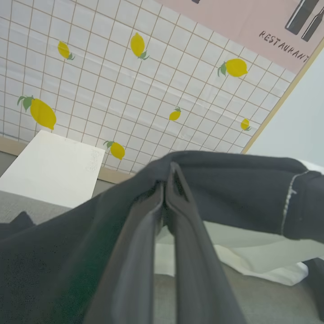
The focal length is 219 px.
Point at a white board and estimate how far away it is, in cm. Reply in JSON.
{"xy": [50, 166], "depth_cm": 61.8}
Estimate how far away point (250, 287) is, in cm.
27.9
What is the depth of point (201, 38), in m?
0.584
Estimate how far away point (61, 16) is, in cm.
54.0
